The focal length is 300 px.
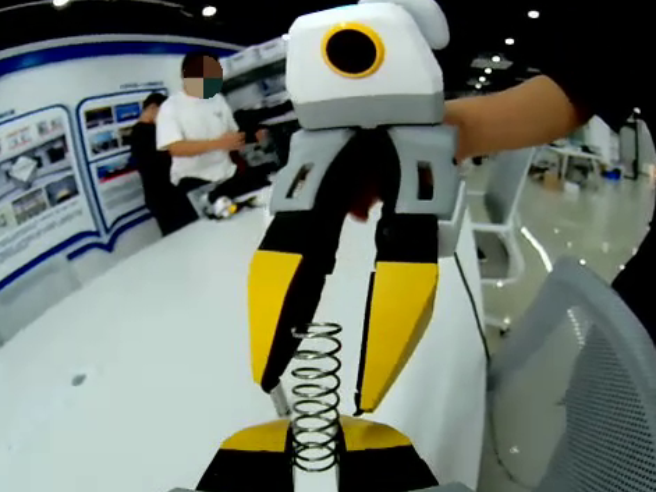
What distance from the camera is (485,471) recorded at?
194 mm

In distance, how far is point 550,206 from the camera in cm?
309.3

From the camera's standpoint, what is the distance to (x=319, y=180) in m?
0.129

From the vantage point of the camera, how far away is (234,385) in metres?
0.335

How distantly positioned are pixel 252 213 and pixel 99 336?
2.769ft

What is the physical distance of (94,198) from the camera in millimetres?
1688

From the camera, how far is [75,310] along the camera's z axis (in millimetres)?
617

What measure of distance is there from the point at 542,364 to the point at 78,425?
59.7cm

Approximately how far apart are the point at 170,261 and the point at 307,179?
2.847ft

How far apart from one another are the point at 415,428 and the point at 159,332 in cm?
46.6

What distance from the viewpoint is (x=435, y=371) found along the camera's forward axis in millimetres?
315

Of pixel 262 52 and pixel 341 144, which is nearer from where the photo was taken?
pixel 341 144

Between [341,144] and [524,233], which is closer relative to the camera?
[341,144]

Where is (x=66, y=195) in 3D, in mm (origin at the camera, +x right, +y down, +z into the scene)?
(-1830, -434, 1464)

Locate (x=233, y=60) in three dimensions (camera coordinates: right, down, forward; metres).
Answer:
(-0.843, -1.793, 2.307)

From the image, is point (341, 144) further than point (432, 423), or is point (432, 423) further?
point (432, 423)

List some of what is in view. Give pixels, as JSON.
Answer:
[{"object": "mesh chair", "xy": [605, 414]}, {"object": "spring", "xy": [318, 388]}]

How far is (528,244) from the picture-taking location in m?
2.256
